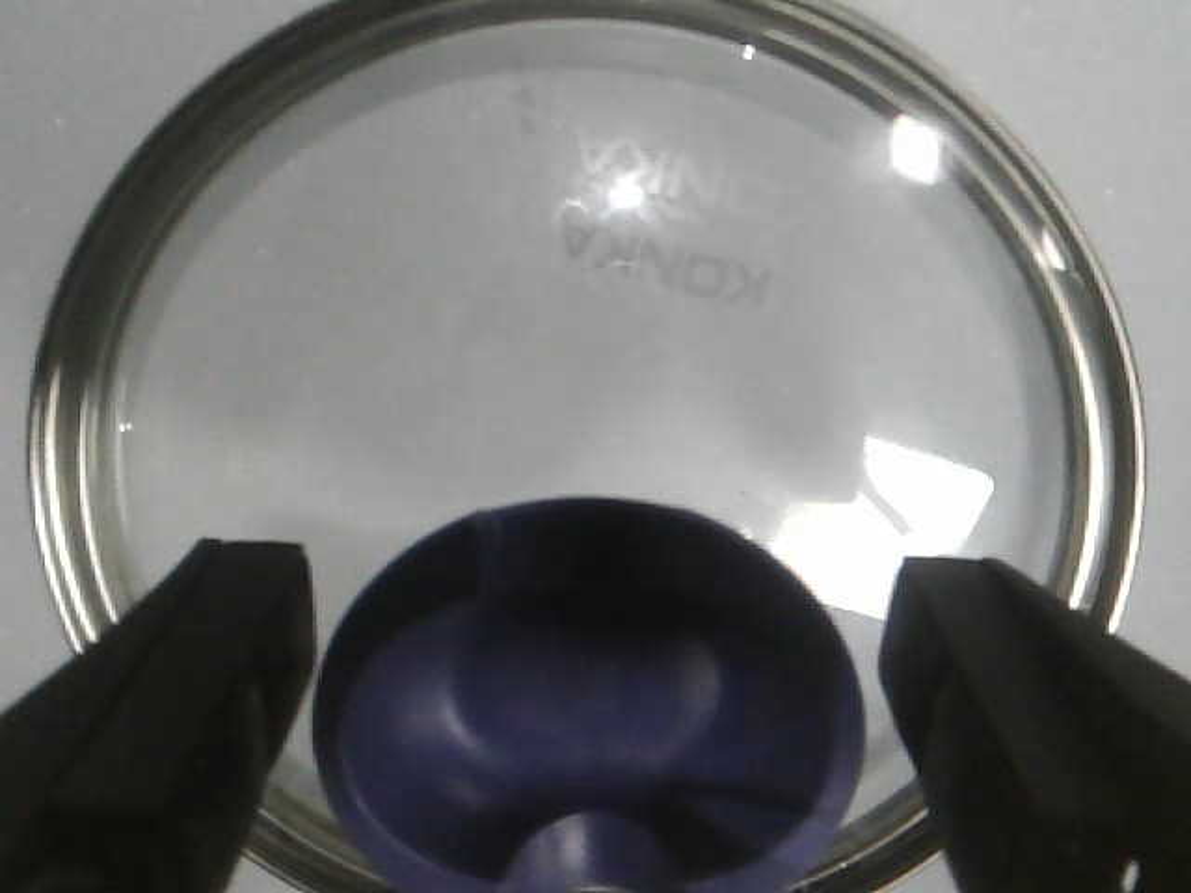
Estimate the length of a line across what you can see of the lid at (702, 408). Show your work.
Actual size ~ 17.6 cm
Endpoints: (101, 208), (1132, 552)
Size in pixels = sqrt((1132 - 101)**2 + (552 - 208)**2) = 1087 px
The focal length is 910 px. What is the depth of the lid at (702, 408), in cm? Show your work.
Depth = focal length * actual size / size in pixels = 910 * 17.6 / 1087 = 14.7 cm
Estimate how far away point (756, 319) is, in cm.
14.9
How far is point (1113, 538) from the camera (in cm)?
15.6
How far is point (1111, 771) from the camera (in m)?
0.075
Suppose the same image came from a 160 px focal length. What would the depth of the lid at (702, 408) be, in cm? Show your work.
Depth = focal length * actual size / size in pixels = 160 * 17.6 / 1087 = 2.6 cm
